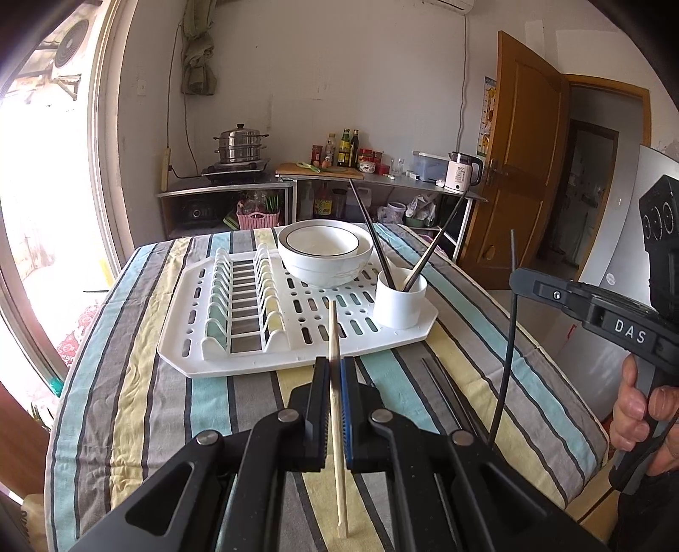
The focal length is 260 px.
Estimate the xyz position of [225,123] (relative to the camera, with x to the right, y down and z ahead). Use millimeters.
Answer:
(-706, -1100, 1273)

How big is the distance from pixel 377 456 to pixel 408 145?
1.838 metres

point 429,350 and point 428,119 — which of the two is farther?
point 428,119

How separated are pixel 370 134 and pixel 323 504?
70.05 inches

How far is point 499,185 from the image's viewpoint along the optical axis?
4.350 feet

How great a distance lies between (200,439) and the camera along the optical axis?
6.3cm

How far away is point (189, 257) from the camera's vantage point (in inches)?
19.28

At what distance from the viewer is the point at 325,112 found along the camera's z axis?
1337 mm

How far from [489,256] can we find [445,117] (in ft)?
3.477

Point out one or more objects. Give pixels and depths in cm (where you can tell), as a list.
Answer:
- steamer pot [240,147]: 113.8 cm
- door [522,161]: 123.1 cm
- striped tablecloth [127,404]: 21.2 cm
- wooden chopstick [333,327]
- white bowl [325,253]
- white cup [401,299]: 32.4 cm

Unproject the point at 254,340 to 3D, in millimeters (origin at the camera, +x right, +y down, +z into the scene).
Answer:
(-104, 56, 317)

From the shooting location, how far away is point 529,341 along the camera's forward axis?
14.20 inches

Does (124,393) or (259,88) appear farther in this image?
(259,88)

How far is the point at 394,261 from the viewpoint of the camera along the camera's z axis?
539 mm

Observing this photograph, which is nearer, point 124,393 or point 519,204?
point 124,393

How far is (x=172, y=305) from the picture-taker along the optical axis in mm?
341

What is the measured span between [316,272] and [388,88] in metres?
1.622

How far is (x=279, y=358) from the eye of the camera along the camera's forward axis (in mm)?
293
